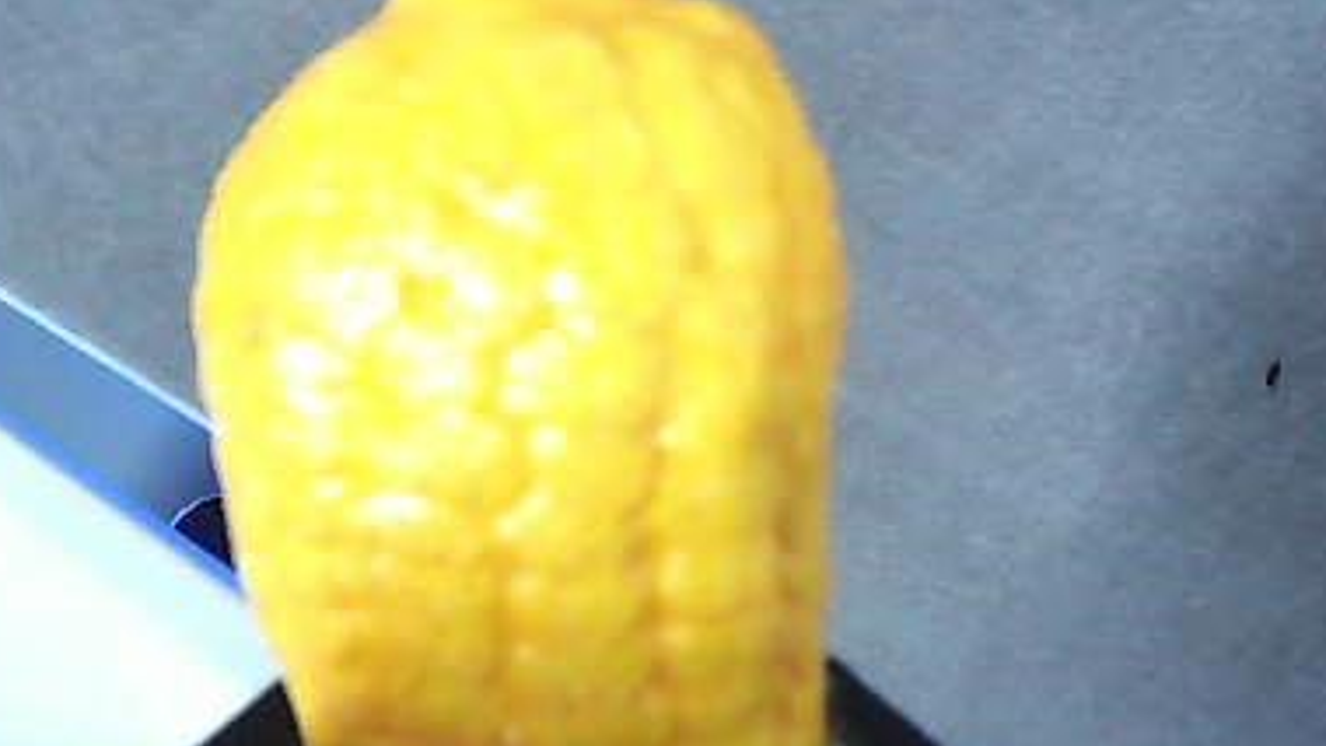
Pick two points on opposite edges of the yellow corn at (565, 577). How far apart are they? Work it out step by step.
True span ≈ 3.7 cm
Edges: (247, 582), (827, 574)
Span in pixels = √((827 − 247)² + (582 − 574)²) = 580 px
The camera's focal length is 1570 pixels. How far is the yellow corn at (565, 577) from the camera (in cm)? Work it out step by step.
Depth = focal length × true span / span in pixels = 1570 × 3.7 / 580 = 10.0 cm
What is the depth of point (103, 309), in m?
0.377
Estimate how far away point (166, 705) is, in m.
0.360
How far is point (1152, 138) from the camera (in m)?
0.340
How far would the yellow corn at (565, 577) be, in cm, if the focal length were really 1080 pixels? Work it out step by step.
Depth = focal length × true span / span in pixels = 1080 × 3.7 / 580 = 6.9 cm
